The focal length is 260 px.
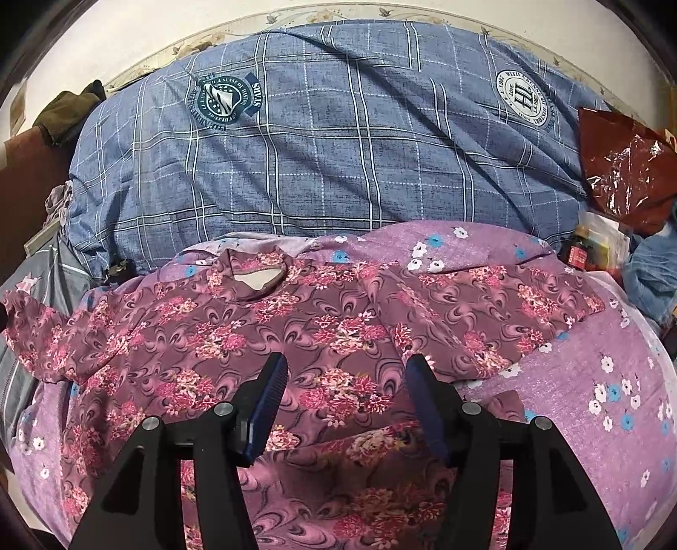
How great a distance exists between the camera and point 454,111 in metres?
0.31

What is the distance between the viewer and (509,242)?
1.105ft

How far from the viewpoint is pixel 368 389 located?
0.661 feet

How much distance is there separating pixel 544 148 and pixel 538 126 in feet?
0.17

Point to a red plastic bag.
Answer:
(624,168)

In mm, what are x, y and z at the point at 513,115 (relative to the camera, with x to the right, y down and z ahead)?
(306, -290, 321)

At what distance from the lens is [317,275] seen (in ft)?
1.10

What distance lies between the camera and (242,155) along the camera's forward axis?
1.186 ft

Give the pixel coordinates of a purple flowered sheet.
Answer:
(573,381)

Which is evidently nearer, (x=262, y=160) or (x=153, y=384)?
(x=153, y=384)

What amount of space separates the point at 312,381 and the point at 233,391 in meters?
0.07

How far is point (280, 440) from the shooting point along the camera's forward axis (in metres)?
0.17

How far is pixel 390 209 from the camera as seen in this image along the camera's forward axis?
1.223ft

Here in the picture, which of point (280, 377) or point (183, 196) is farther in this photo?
point (183, 196)

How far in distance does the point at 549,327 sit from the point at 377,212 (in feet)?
0.94

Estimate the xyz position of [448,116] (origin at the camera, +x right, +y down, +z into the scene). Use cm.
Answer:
(16.6, -24.6, 32.4)

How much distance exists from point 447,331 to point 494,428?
164mm

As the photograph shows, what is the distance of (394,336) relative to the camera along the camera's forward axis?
0.21 metres

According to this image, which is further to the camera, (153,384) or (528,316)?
(528,316)
